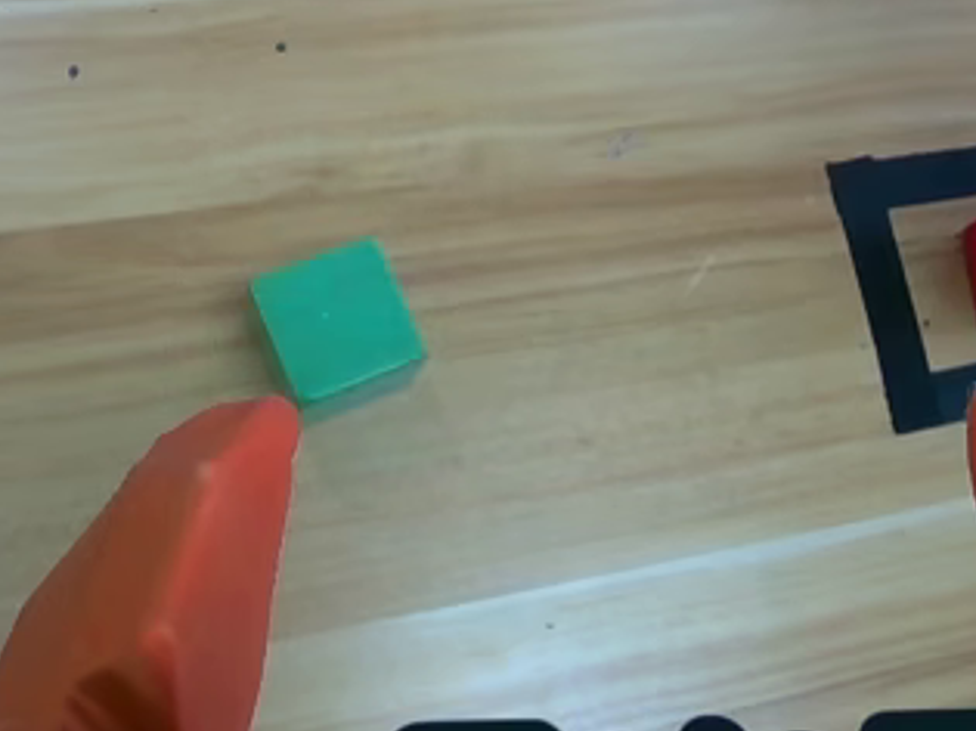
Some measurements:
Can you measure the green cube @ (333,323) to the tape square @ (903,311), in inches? 8.3 inches.
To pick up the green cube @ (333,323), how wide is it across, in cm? 4.2 centimeters.
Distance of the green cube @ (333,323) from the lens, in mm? 354 millimeters.
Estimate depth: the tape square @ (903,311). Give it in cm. 44.5 centimeters.
